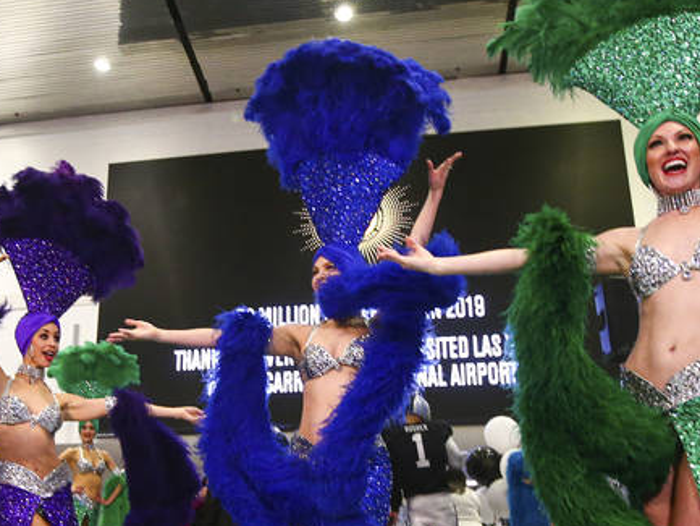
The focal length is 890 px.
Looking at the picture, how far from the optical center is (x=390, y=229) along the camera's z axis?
351 inches

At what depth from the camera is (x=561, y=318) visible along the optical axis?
87.4 inches

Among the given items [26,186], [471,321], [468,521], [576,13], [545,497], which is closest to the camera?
[545,497]

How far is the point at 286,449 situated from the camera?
9.77 feet

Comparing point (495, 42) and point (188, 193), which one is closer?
point (495, 42)

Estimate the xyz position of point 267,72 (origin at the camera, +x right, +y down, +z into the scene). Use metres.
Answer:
(-0.32, -0.71, 3.42)

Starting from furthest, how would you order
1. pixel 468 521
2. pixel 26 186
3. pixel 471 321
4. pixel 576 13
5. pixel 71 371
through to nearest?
pixel 471 321 → pixel 468 521 → pixel 71 371 → pixel 26 186 → pixel 576 13

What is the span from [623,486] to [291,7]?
7421 mm

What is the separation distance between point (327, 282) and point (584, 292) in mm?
963

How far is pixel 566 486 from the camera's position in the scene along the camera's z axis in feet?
6.90

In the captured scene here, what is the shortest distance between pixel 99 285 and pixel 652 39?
8.70ft

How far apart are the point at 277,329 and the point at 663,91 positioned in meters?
1.51

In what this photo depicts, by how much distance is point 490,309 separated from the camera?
902cm

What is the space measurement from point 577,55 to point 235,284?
6926 millimetres

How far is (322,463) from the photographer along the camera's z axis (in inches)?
110

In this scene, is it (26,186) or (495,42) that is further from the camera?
(26,186)

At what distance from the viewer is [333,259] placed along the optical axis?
3.05m

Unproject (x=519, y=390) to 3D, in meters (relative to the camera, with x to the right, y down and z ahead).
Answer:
(0.42, 0.32, 2.23)

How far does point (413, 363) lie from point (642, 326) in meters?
0.75

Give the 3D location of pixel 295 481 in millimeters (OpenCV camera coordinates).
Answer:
(-180, 708, 2804)

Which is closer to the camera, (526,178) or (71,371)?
(71,371)

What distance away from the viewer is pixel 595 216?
30.7ft

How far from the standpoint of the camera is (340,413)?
2806 mm
